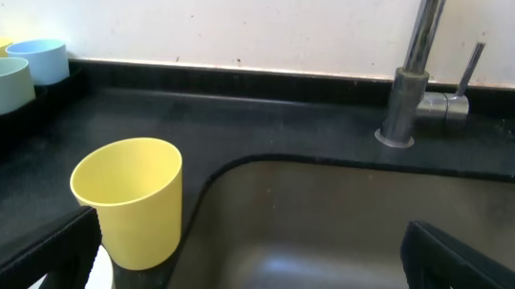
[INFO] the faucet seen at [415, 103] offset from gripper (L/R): Right: 7.5 inches
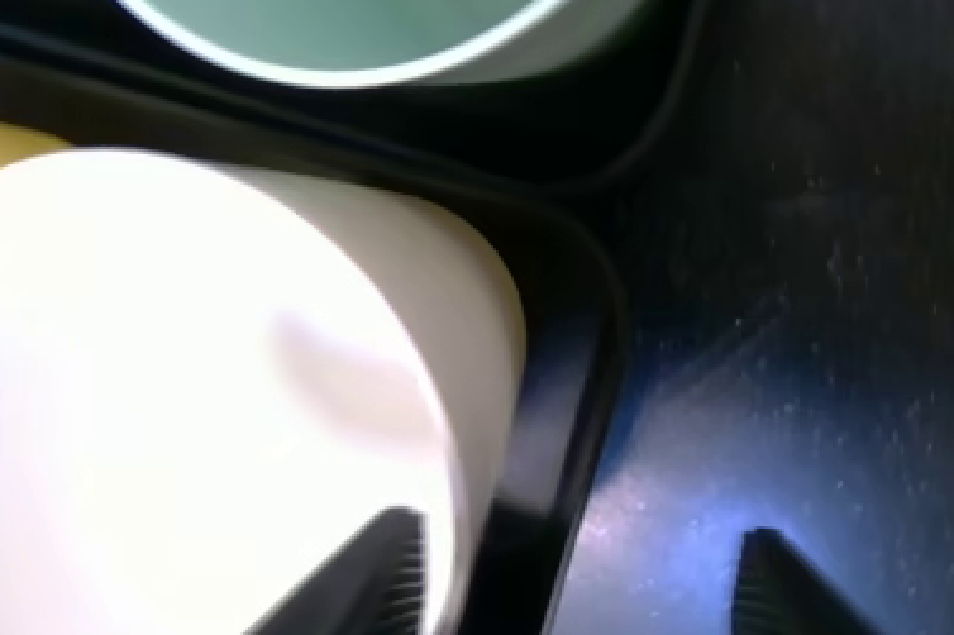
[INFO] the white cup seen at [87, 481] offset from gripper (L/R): Left: 2.5 inches
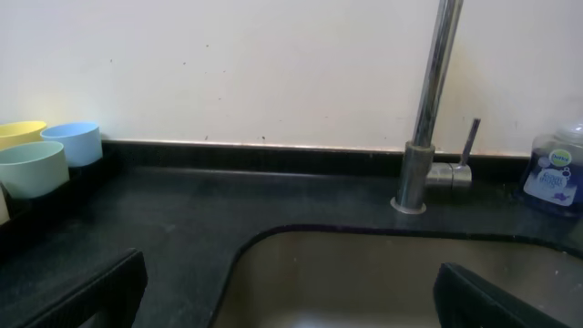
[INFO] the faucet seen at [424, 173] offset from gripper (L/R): Right: 6.7 inches
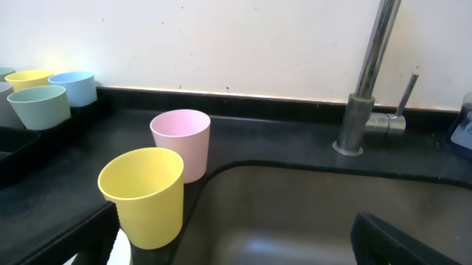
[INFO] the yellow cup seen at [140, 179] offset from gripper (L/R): Left: 4.2 inches
